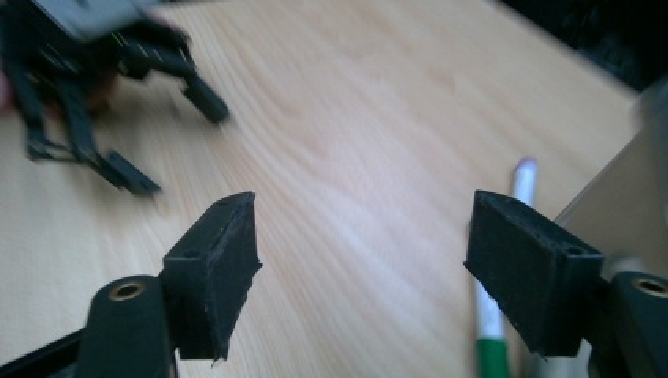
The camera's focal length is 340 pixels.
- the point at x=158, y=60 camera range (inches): 9.6
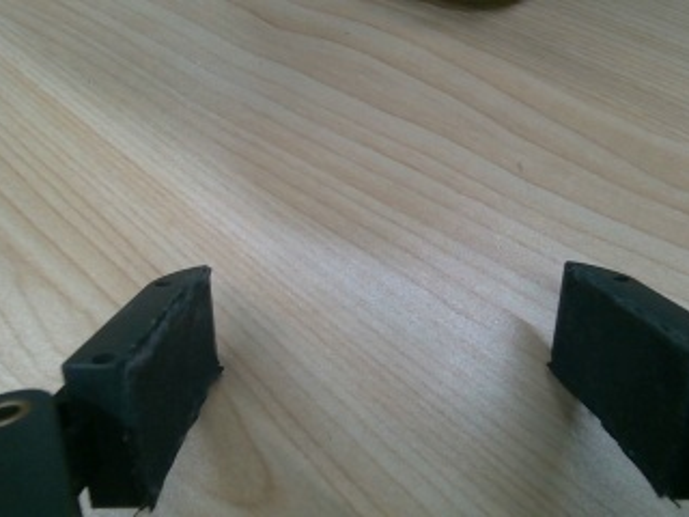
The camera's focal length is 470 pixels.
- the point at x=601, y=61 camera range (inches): 6.0
